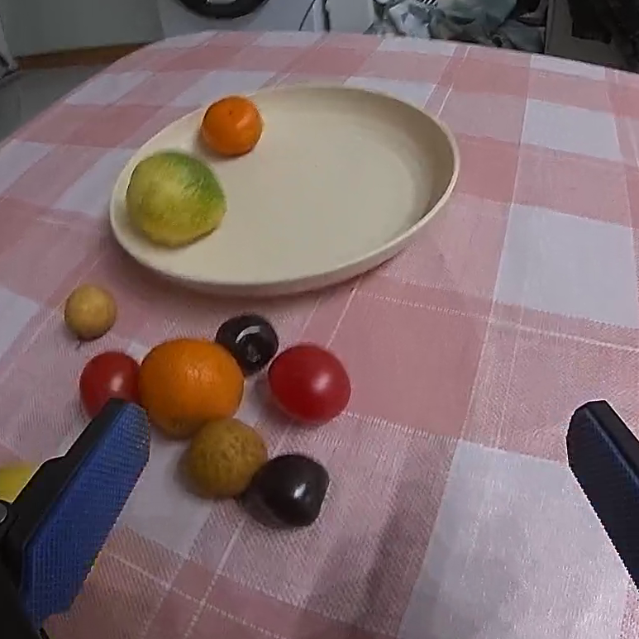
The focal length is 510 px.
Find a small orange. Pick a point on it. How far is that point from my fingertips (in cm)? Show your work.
Where the fingertips would meet: pixel (361, 405), depth ≈ 12.9 cm
Small orange: pixel (232, 126), depth ≈ 31.8 cm
Forward = object depth − fingertip depth = 31.8 − 12.9 = 18.9 cm
Right of the fingertips ≈ -8.3 cm
Down from the fingertips ≈ -12.8 cm
Distance = √(forward² + right² + down²) = √(18.9² + (-8.3)² + (-12.8)²) = 24.3 cm
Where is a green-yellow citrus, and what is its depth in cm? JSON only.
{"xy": [176, 200], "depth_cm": 24.5}
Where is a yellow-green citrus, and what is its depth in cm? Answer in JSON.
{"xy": [1, 487], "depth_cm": 12.2}
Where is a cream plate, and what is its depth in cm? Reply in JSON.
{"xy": [360, 192], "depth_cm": 29.7}
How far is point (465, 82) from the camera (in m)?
0.418
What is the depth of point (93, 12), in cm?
201.4
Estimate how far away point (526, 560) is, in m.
0.145
